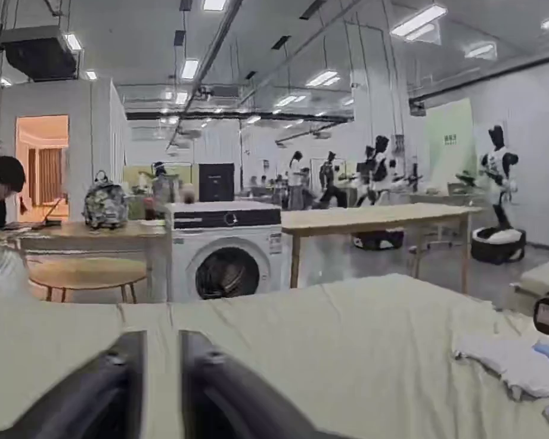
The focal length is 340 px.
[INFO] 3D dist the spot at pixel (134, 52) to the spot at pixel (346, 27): 5.56 m
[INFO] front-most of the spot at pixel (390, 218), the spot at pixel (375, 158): The spot at pixel (390, 218)
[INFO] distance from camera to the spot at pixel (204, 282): 1.80 m
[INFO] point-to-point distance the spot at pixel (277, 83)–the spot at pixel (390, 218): 7.94 m
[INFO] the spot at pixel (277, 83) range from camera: 9.17 m
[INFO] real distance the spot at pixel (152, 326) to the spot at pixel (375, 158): 4.48 m
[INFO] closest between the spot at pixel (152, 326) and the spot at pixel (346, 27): The spot at pixel (152, 326)
